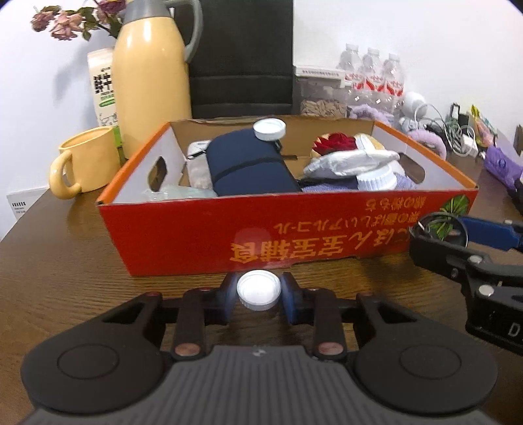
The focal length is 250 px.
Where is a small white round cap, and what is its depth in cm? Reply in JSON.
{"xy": [267, 128], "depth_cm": 22.0}
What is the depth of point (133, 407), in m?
0.035
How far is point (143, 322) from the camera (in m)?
0.071
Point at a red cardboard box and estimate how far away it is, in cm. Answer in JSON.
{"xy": [227, 233], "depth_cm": 15.6}
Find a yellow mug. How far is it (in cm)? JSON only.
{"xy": [90, 158], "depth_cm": 27.6}
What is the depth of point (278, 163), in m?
0.206
